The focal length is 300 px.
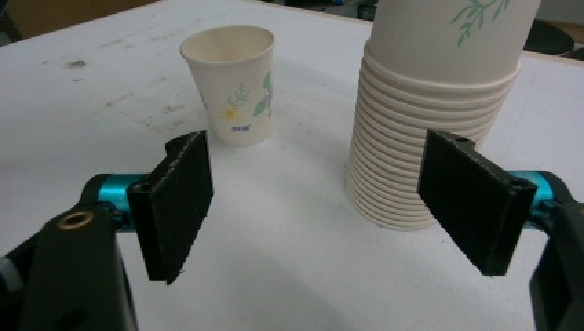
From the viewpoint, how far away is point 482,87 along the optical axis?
0.124 meters

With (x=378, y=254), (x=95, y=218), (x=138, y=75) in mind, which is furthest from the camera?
(x=138, y=75)

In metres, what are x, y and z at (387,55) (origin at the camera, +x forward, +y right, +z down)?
(0.133, 0.043, -0.048)

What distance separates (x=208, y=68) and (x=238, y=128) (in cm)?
5.6

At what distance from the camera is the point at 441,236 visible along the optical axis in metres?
0.185

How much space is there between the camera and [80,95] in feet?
1.112

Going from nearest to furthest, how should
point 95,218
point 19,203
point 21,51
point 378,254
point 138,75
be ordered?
1. point 95,218
2. point 378,254
3. point 19,203
4. point 138,75
5. point 21,51

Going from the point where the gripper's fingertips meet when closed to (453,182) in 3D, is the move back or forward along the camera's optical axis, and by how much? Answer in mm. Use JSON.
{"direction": "back", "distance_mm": 21}

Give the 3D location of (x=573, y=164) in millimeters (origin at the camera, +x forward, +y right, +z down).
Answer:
(226, 214, 0)

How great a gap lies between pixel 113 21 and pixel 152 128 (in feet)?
1.282

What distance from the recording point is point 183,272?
17.6 cm

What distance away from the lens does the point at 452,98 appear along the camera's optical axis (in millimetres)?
128

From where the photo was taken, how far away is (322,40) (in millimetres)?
425

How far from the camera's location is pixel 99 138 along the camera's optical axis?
27.7 centimetres

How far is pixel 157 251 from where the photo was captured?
7.3 cm

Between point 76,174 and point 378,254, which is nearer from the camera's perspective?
point 378,254

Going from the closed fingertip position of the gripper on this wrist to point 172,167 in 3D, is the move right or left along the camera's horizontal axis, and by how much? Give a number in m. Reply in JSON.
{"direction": "left", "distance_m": 0.041}

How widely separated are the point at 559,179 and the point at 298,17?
1.644 ft

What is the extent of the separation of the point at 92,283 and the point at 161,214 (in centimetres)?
2.4

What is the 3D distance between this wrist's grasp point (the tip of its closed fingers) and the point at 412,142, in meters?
0.063

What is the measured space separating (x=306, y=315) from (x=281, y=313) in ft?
0.043

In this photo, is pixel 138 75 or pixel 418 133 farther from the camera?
pixel 138 75

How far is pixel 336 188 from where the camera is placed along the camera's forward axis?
0.716 feet

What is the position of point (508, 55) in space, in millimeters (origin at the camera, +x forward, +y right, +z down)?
(120, 87, -44)

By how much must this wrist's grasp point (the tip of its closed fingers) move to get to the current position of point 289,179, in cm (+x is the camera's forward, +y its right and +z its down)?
(11.4, -1.0, 0.5)

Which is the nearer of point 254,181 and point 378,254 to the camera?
point 378,254

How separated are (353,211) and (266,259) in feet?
0.217
